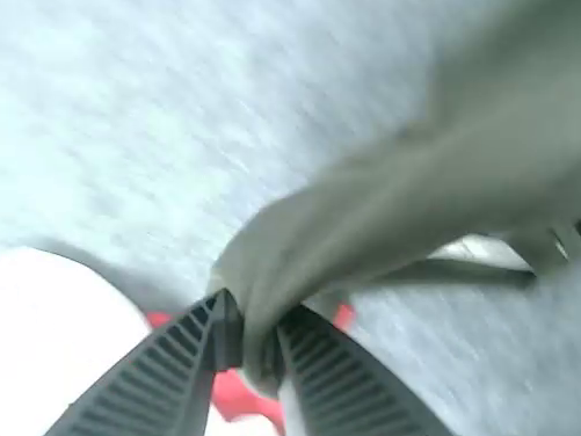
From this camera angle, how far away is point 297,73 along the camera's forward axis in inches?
11.41

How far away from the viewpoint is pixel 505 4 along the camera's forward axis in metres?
0.254

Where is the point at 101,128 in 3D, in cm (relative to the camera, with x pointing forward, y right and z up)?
(32.6, -11.9, 5.7)

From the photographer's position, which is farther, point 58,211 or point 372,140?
point 58,211

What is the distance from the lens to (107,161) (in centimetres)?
32.4

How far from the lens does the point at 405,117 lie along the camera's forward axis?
273 mm

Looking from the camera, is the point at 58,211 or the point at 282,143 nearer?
the point at 282,143

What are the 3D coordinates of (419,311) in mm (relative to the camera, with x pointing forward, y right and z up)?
(268, 65, -47)

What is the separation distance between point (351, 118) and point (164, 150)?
0.114 metres

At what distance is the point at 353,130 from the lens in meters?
0.281

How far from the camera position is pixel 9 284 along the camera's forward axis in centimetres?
30.7

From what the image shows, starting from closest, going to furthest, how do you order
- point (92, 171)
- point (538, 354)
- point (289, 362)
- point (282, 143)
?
point (289, 362), point (538, 354), point (282, 143), point (92, 171)

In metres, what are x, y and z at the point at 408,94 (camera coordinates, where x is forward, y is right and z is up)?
(0.273, 0.061, 0.064)

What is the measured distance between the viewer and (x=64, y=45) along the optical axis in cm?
33.6

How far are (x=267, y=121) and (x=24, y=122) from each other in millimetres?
171

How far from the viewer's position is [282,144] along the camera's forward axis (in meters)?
0.291

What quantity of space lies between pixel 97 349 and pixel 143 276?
51 mm

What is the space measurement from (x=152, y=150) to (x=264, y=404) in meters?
0.160

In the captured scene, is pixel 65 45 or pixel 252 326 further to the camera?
pixel 65 45

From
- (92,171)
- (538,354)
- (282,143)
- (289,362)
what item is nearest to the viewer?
(289,362)

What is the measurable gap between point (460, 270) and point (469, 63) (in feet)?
0.335

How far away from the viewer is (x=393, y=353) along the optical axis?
0.887 ft

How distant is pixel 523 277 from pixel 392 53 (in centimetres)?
13.0
